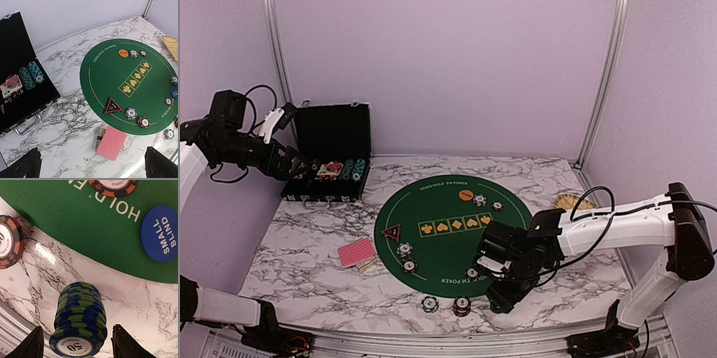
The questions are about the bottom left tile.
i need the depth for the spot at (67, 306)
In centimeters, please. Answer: The camera is 8.6 cm from the spot at (67, 306).
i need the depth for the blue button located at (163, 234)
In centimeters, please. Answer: The camera is 9.3 cm from the blue button located at (163, 234).
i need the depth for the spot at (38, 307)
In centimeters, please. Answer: The camera is 12.3 cm from the spot at (38, 307).
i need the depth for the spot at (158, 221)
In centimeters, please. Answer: The camera is 8.9 cm from the spot at (158, 221).
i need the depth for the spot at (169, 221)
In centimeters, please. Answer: The camera is 8.9 cm from the spot at (169, 221).
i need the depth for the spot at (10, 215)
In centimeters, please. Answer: The camera is 8.9 cm from the spot at (10, 215).
